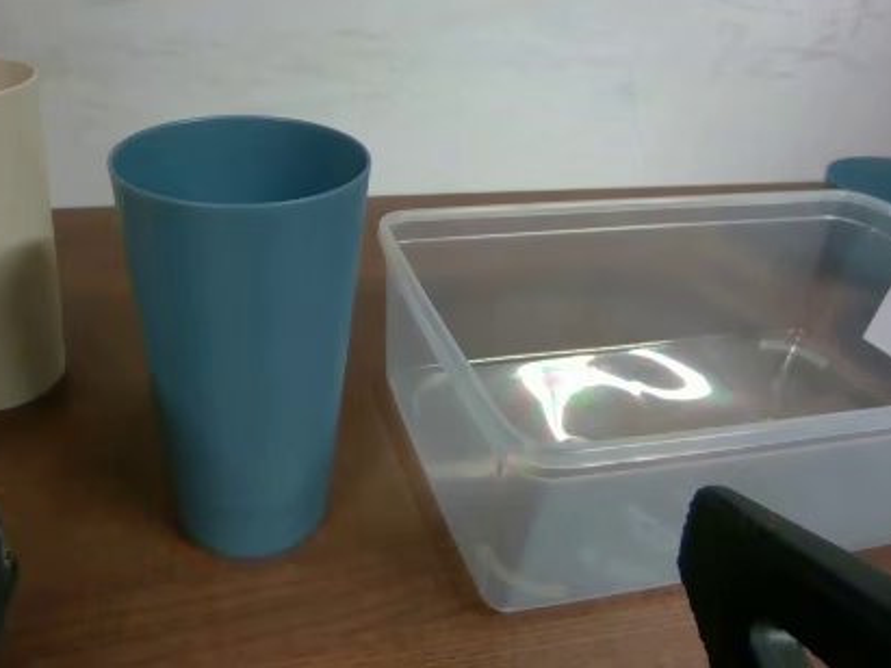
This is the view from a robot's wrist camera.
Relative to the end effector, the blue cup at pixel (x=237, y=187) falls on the left.
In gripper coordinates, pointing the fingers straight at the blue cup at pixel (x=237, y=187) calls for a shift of 4.7 centimetres to the left and 2.1 centimetres down.
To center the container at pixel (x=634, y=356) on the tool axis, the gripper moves 17.5 centimetres to the right and 16.4 centimetres down.
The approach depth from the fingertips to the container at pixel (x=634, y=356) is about 30.2 centimetres.
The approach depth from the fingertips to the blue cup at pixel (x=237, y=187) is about 20.4 centimetres.
